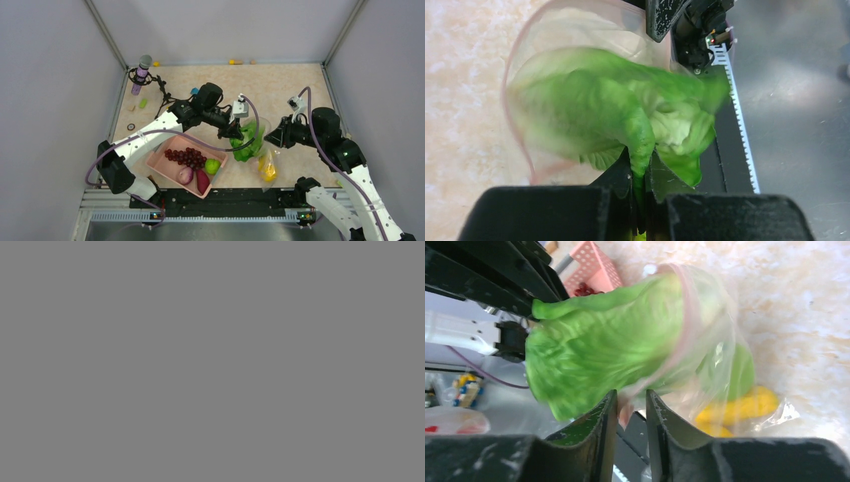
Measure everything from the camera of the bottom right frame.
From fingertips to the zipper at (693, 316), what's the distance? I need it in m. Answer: approx 0.070 m
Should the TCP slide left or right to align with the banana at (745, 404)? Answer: Looks like right.
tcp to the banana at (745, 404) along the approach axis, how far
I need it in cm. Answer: The banana at (745, 404) is 8.2 cm ahead.
